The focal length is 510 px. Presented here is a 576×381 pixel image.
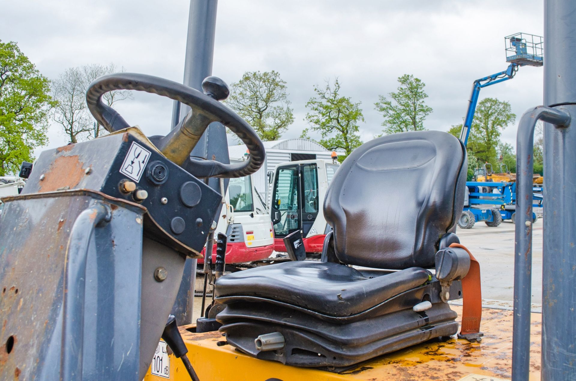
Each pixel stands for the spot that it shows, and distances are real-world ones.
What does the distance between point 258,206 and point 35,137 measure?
18.9 m

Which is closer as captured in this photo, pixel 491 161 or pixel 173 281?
pixel 173 281

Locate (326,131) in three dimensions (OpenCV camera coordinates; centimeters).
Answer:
(215, -330, 2852)

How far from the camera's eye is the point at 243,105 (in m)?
31.9

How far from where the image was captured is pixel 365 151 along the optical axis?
2.41 meters

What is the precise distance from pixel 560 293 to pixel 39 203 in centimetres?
118

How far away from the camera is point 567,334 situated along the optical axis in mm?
1086

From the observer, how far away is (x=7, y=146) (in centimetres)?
2336

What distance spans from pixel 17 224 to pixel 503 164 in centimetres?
3091

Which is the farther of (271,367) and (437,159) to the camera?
(437,159)

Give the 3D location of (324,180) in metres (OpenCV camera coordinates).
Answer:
(0.73, -0.20, 10.36)

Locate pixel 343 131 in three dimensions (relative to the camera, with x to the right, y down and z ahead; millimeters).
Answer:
(3098, -3273, 28266)

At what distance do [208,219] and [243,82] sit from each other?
31864 mm

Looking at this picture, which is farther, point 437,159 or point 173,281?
point 437,159

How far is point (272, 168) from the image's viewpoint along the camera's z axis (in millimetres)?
18266

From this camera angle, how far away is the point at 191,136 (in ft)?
4.41

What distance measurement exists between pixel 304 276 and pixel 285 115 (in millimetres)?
30967

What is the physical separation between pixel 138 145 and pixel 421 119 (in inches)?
1259

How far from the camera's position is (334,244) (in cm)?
233

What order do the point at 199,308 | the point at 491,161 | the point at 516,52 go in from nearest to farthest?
the point at 199,308 < the point at 516,52 < the point at 491,161

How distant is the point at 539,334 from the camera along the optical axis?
199 centimetres

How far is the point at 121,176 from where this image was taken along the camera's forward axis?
3.65 ft

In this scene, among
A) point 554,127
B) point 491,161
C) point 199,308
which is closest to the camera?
point 554,127
